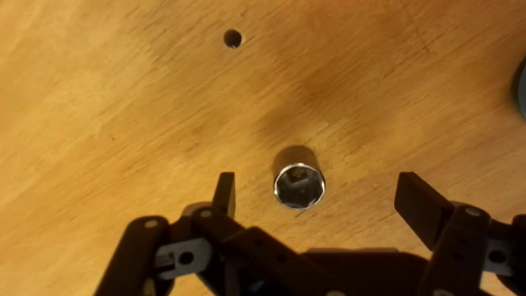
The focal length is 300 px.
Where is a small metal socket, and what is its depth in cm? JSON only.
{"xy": [298, 176], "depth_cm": 16.1}
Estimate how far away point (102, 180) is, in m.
0.190
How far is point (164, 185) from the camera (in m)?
0.189
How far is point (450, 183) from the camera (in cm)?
18.1
